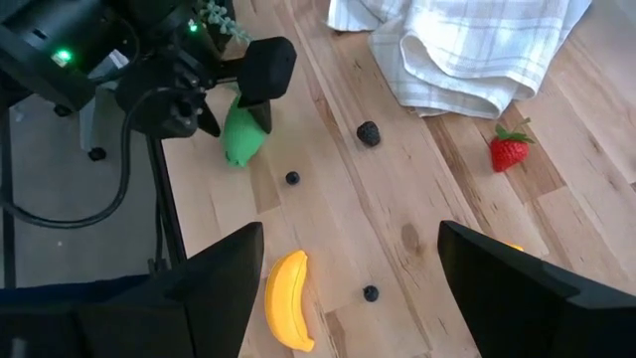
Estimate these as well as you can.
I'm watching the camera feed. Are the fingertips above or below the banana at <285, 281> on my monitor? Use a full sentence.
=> The fingertips appear above the banana at <285, 281> in the frame.
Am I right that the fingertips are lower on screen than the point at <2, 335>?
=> No.
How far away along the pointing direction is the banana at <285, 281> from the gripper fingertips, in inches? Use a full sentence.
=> To be level with the banana at <285, 281>, the gripper must still advance 6.5 in.
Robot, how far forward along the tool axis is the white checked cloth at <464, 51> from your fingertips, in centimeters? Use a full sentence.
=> Only counting the approach direction, the white checked cloth at <464, 51> is forward of the fingertip plane by 26.4 cm.
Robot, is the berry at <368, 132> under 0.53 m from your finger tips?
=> yes
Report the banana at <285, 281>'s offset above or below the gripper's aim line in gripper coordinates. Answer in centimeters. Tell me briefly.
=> Shift 15.1 cm down.
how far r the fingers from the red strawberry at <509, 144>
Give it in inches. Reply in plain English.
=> Straight-line range from the fingertips to the red strawberry at <509, 144>: 9.9 in.
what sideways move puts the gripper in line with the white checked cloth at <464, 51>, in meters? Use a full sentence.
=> The lateral move that lines the hand up with the white checked cloth at <464, 51> is 0.135 m right.
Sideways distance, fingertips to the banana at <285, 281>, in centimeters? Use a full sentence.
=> Measured left/right from the fingertips, the banana at <285, 281> sits 4.9 cm left.
